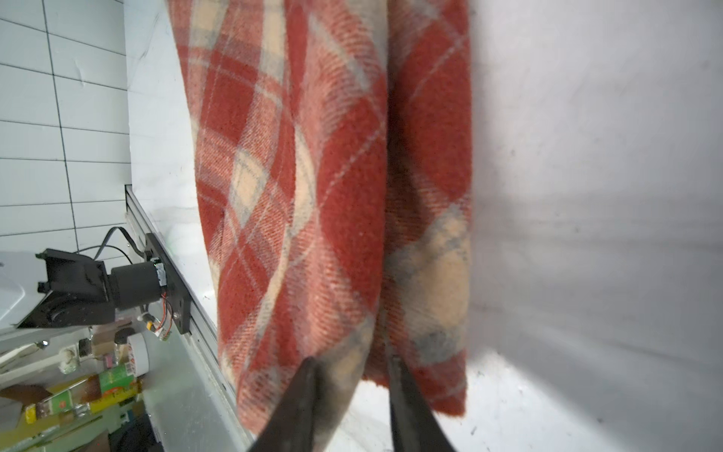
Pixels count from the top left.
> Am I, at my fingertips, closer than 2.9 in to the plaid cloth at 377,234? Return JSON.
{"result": true}
